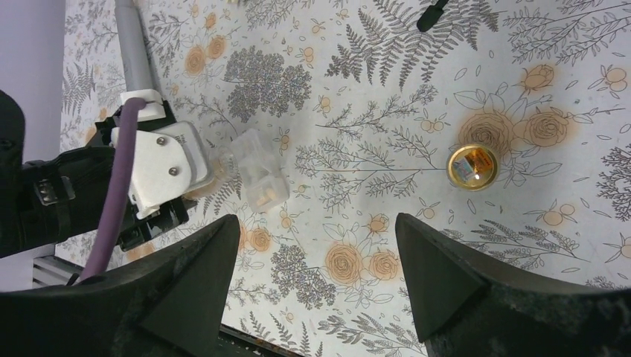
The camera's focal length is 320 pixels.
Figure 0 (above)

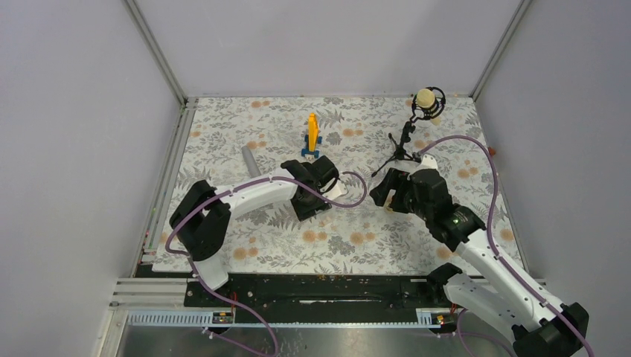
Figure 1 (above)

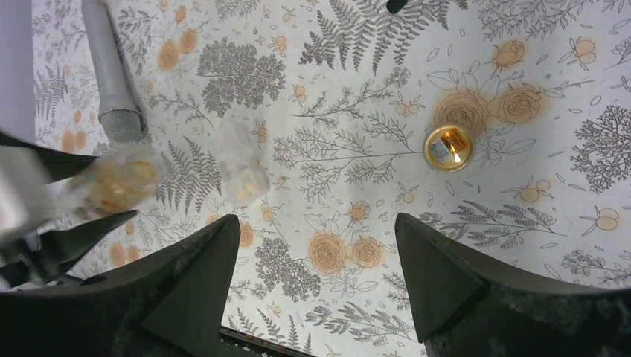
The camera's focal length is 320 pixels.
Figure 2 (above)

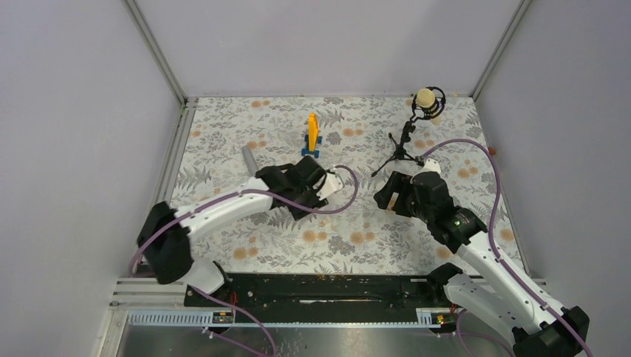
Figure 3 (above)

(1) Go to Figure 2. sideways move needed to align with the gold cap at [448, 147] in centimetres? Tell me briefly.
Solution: That's 10.1 cm right.
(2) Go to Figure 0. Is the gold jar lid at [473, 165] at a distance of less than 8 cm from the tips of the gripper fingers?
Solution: no
